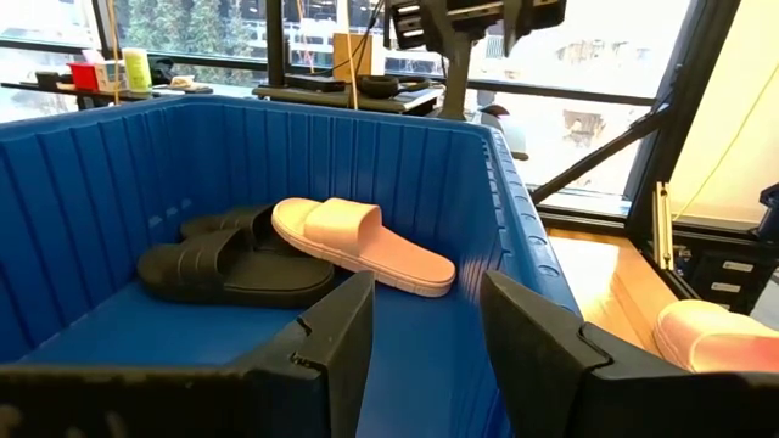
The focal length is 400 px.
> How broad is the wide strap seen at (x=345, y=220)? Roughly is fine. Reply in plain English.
About 9 cm.
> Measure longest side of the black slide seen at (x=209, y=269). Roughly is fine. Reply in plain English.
I make the black slide seen at (x=209, y=269) about 23 cm.
